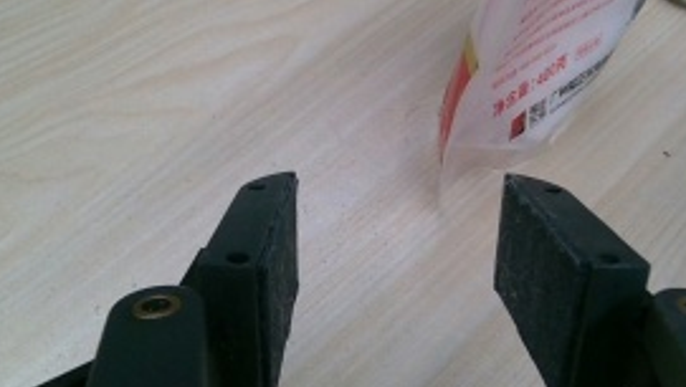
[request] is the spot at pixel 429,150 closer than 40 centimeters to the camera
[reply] Yes.
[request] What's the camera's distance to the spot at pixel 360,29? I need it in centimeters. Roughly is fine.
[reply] Roughly 24 centimeters from the viewpoint.
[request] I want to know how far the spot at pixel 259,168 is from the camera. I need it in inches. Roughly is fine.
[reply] 8 inches from the camera.
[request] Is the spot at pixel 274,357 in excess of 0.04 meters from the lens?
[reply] Yes.
